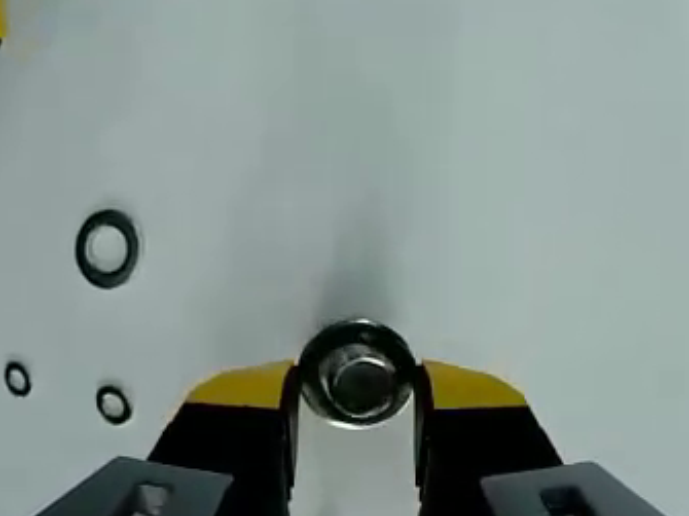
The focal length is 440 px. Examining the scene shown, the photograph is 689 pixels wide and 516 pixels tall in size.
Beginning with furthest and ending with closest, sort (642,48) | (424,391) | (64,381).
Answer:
(642,48) > (64,381) > (424,391)

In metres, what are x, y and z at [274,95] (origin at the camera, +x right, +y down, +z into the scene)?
(-0.032, -0.072, 0.184)

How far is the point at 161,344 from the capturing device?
0.175 meters

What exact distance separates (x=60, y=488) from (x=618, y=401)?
280 millimetres

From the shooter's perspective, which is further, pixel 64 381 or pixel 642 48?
pixel 642 48

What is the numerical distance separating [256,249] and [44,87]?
14.9 cm

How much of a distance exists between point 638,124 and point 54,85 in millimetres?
318

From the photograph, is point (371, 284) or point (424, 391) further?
point (371, 284)

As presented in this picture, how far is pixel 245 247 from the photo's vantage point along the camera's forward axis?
17.9 cm

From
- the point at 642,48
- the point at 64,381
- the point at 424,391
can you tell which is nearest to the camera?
the point at 424,391

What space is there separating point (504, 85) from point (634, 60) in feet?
0.318

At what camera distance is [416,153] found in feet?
0.606

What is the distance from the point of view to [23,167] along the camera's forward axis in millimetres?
177

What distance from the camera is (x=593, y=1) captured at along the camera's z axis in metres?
0.197

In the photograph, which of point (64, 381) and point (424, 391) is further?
point (64, 381)

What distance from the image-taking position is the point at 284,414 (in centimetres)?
8.5

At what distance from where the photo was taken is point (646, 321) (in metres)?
0.183

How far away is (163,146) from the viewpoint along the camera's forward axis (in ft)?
0.592

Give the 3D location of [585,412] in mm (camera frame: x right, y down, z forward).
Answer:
(114, 80, 179)

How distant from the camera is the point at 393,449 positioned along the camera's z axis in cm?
17.5

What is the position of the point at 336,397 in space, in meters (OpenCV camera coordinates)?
(-0.002, 0.040, 0.119)

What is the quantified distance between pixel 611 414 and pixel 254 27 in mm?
262

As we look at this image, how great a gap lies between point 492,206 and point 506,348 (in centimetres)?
6.3
